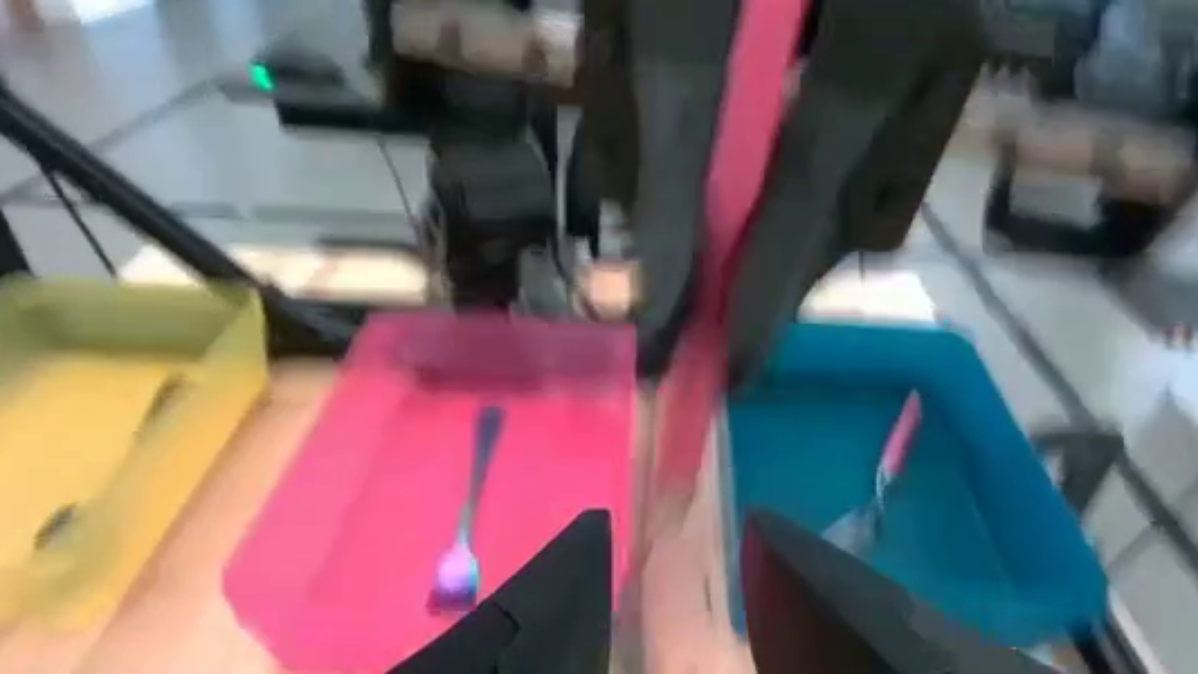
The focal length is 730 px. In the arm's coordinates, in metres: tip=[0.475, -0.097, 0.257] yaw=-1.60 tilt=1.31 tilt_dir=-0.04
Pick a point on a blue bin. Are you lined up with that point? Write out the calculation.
Blue bin: pixel (956, 484)
Going straight down, the gripper lands: below the image
Gap right in the image ≈ 0.236 m
Gap up in the image ≈ 0.295 m
Image right, in the arm's axes = (cos(yaw), sin(yaw)) = (cos(-1.60), sin(-1.60)) = (-0.029, -1.000)
Image up, in the arm's axes = (-sin(yaw), cos(yaw)) = (1.000, -0.029)
Move = gap right × image right + gap up × image up = 0.236 × (-0.029, -1.000) + 0.295 × (1.000, -0.029) = (0.288, -0.245) m
Target = tip + move = (0.475, -0.097) + (0.288, -0.245) = (0.763, -0.342) m
Length of the move = √(0.288² + (-0.245)²) = 0.378 m
Lined up (within 0.02 m)? 0.378 ≥ 0.02, so no
